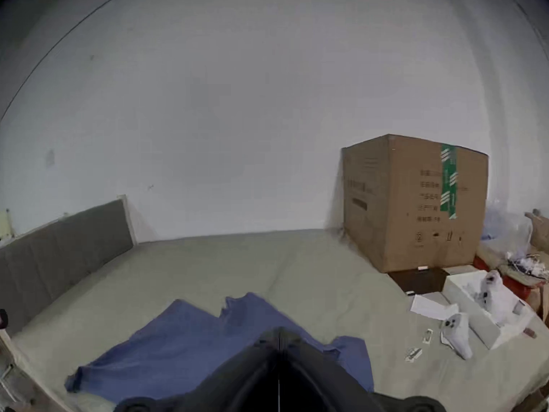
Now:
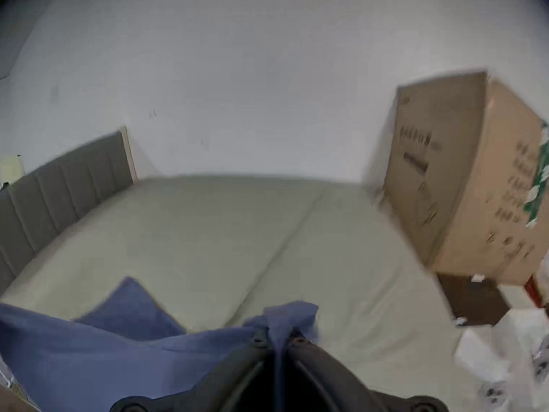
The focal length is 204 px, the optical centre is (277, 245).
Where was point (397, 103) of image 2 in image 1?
[343, 161]
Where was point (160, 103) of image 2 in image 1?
[157, 176]
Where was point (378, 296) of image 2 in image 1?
[347, 291]
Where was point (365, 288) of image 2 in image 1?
[337, 289]
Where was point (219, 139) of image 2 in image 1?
[209, 206]
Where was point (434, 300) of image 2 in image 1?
[387, 287]
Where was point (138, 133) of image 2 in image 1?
[136, 202]
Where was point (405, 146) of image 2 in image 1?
[352, 193]
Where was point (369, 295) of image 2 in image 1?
[340, 292]
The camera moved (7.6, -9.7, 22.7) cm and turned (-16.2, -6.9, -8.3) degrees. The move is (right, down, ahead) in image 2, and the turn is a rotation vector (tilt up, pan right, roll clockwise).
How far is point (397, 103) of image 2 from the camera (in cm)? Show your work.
In image 1: (343, 161)
Lens distortion: too large to triangulate
Estimated depth ~ 65.5 cm
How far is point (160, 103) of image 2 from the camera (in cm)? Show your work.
In image 1: (157, 176)
Lens distortion: too large to triangulate
Estimated depth ~ 83.6 cm
